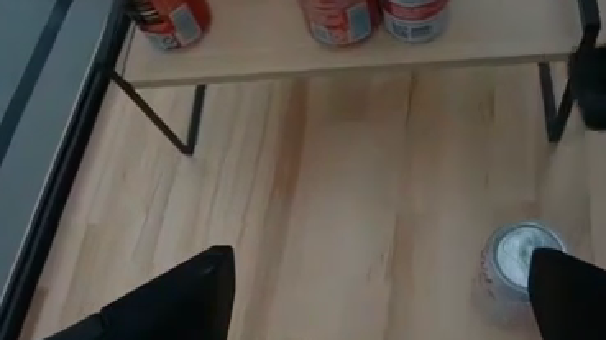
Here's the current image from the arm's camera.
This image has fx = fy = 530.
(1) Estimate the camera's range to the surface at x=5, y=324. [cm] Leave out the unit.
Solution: 57.2
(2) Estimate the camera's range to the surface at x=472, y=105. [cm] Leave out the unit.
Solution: 56.6
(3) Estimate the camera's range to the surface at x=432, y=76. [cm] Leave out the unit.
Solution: 59.3
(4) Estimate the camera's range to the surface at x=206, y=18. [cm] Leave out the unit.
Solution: 49.2
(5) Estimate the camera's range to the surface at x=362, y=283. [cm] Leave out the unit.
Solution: 51.2
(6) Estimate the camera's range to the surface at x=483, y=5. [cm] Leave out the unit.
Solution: 44.6
